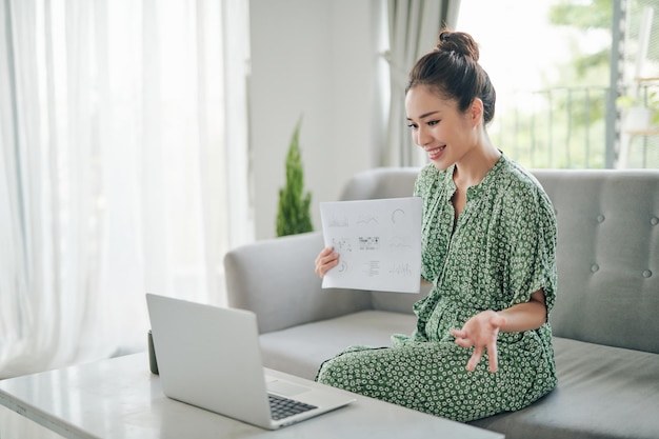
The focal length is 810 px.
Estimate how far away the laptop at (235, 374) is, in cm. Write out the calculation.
Endpoints: (151, 334), (354, 401)
Physical size: about 39.0 cm
Size in the image = sqrt((354 - 151)^2 + (401 - 334)^2) = 214 px
Depth = focal length * physical size / size in the image = 810 * 39.0 / 214 = 147.6 cm
